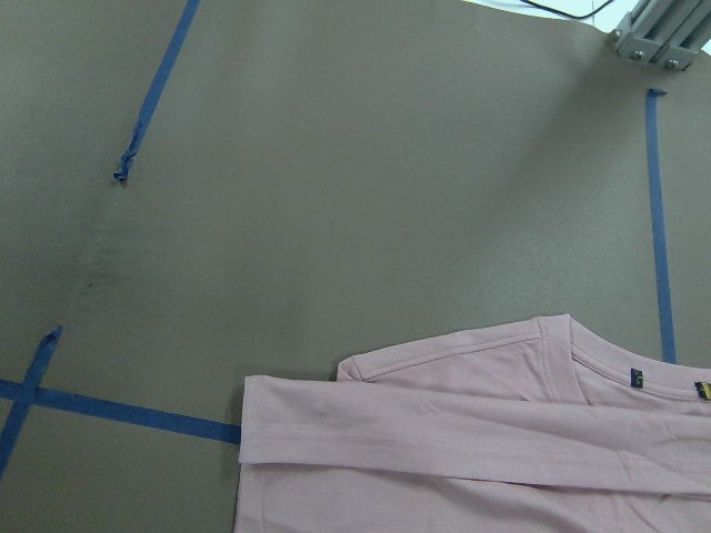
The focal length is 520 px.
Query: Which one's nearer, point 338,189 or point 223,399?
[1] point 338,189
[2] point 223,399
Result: 2
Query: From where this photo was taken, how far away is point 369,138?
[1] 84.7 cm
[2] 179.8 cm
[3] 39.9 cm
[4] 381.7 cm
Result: 3
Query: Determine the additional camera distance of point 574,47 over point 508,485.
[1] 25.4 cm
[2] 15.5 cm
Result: 2
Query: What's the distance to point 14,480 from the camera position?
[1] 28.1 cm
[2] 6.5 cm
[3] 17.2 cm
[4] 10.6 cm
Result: 1
